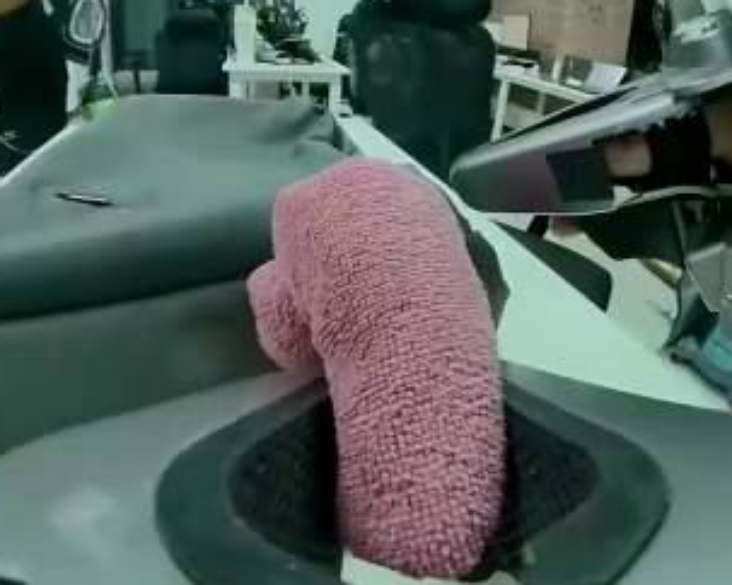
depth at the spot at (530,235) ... 1.00 metres
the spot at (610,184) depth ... 0.11 metres
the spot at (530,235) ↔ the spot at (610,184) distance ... 0.98 metres
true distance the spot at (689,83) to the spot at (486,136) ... 0.94 metres
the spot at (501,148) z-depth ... 0.14 metres
